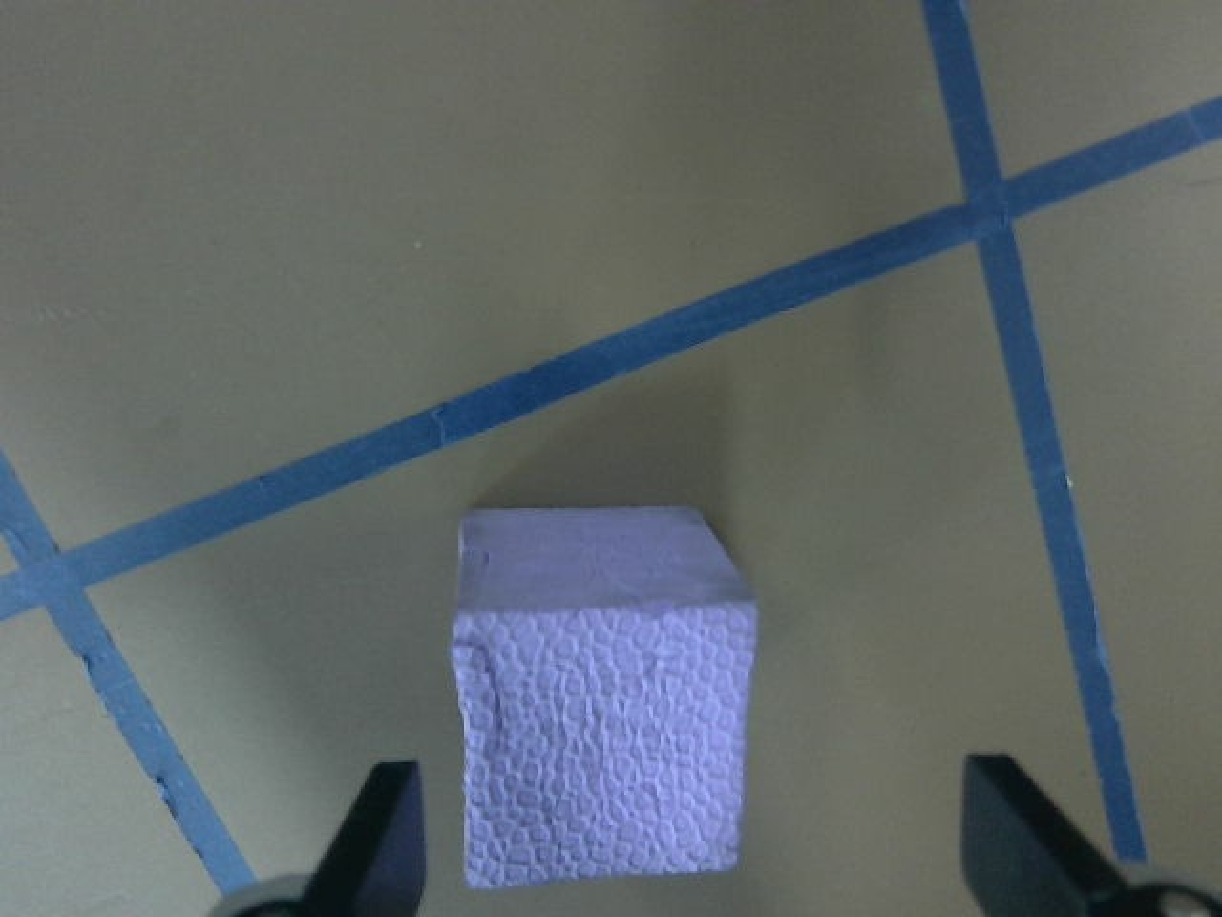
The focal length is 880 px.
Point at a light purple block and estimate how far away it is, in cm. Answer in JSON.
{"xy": [602, 698], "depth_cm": 16.3}
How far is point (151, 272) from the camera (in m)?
0.193
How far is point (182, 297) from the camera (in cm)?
19.5
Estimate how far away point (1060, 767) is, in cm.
26.1
